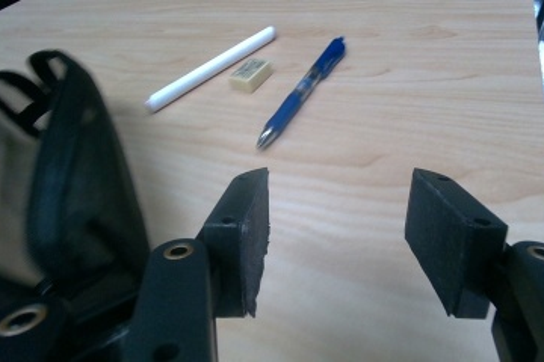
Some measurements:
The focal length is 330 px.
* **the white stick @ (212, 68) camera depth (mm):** 298
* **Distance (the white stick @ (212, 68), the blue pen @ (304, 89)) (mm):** 101
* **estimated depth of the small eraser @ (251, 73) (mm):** 272
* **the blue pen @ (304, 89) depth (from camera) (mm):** 252
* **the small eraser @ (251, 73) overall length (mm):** 37
